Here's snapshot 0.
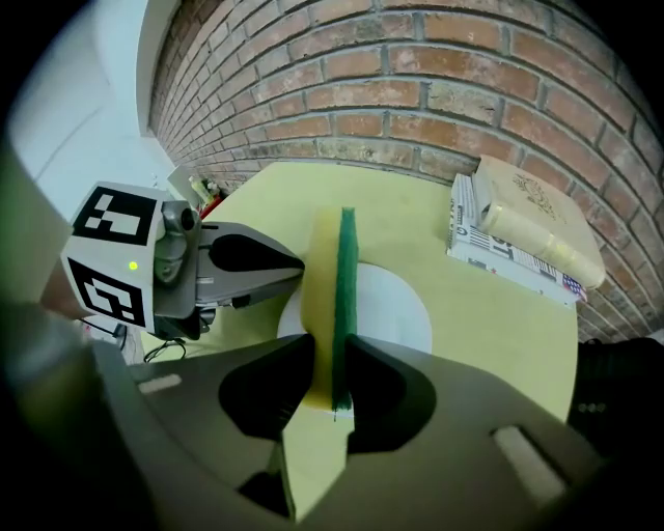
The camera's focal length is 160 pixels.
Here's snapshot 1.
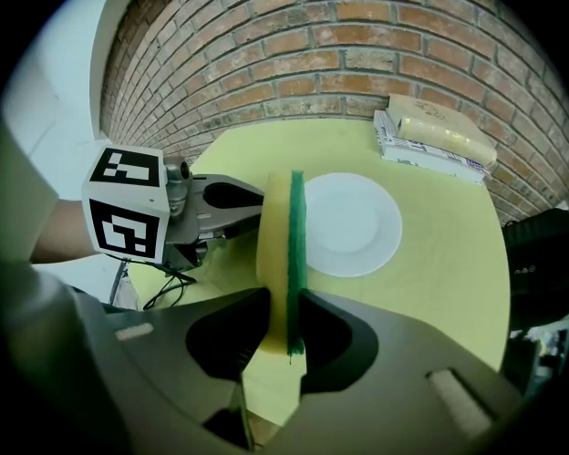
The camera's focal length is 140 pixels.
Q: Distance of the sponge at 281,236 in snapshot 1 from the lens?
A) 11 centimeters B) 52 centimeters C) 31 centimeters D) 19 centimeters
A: A) 11 centimeters
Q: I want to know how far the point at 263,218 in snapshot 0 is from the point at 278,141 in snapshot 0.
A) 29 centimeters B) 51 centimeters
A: A) 29 centimeters
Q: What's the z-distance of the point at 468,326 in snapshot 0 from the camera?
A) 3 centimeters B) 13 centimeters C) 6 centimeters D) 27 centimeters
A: B) 13 centimeters
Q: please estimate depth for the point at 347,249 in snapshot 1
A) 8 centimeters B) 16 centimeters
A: B) 16 centimeters
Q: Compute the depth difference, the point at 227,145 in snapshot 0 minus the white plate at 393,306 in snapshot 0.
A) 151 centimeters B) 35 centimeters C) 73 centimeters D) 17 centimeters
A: B) 35 centimeters
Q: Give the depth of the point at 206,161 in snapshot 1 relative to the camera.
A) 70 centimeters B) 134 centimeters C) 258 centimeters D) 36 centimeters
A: D) 36 centimeters
